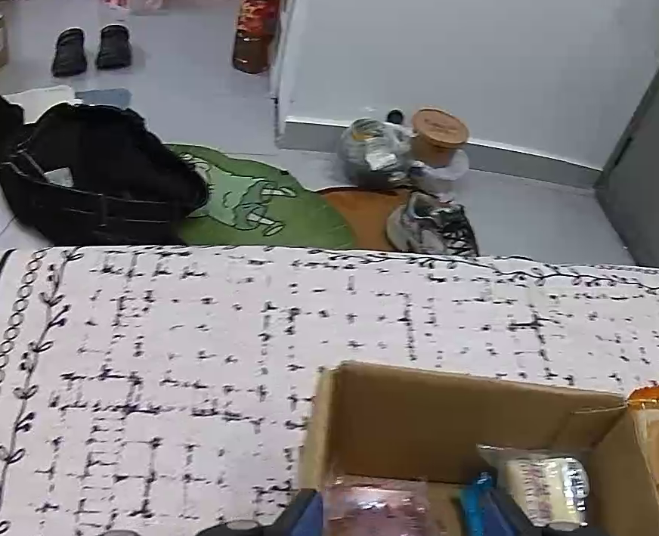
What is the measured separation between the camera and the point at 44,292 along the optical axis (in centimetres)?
36.6

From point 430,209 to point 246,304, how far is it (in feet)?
2.622

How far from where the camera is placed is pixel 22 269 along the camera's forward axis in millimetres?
375

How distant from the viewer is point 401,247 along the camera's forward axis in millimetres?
1147

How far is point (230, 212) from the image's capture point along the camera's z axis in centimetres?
118.1

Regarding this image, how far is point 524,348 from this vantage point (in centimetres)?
39.3

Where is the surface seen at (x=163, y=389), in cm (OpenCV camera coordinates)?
(-10.2, 7.0, 32.7)

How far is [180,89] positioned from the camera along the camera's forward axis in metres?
1.559

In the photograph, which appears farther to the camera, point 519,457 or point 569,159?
point 569,159

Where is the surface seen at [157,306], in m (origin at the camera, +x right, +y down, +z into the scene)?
(-0.117, 0.023, 0.371)

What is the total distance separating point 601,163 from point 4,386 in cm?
162.6

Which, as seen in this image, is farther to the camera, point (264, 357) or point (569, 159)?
point (569, 159)

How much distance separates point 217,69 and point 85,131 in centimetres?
81.9

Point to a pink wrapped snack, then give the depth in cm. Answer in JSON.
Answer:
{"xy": [376, 528], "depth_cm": 24.5}

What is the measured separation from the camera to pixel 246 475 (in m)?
0.295

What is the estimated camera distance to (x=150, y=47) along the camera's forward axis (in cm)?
175.5

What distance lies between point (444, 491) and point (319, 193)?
1.048m

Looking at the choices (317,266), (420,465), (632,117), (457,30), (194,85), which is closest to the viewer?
(420,465)
